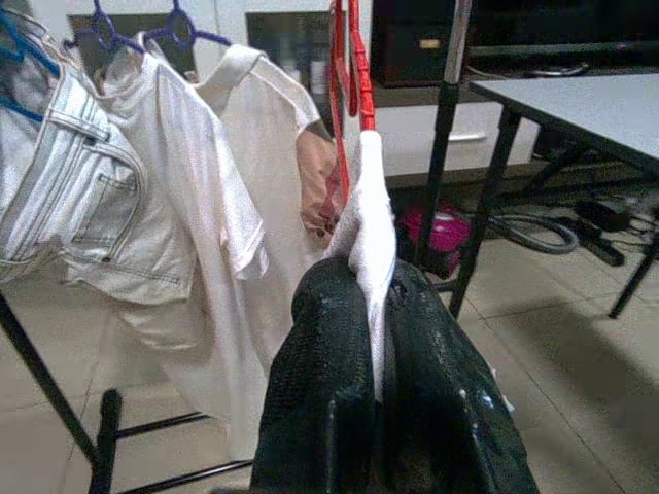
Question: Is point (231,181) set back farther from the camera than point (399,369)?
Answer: yep

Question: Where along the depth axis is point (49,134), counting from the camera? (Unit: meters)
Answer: 0.390

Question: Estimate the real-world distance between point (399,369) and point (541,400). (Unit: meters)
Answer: 1.125

